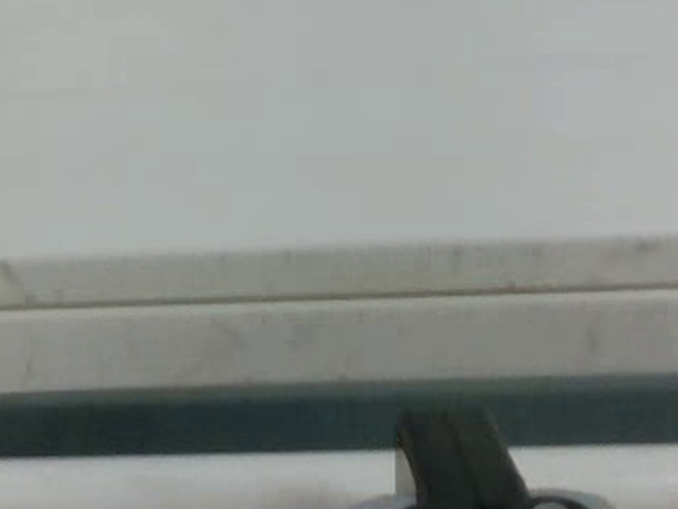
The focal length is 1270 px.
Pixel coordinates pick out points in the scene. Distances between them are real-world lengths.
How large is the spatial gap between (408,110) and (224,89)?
0.143 ft

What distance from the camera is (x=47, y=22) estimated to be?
0.321m

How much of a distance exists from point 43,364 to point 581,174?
0.126 m

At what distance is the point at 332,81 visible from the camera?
30.0 centimetres

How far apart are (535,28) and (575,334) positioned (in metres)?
0.076

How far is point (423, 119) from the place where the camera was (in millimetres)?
289

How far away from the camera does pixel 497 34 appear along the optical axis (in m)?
0.305

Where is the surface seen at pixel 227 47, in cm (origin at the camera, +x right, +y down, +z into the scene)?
(-2.7, -5.0, 31.0)

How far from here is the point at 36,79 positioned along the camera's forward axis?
30.7 centimetres

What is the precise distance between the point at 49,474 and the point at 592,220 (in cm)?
12.2

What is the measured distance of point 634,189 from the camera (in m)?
0.271

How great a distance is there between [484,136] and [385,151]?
0.071ft

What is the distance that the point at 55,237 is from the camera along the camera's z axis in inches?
10.69

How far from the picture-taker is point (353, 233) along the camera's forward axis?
0.267m

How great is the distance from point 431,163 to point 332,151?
0.072 feet

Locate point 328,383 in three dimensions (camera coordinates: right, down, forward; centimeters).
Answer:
(-0.2, 3.0, 29.1)

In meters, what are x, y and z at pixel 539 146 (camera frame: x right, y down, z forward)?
(0.043, -0.023, 0.280)

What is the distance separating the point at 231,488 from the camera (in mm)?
253
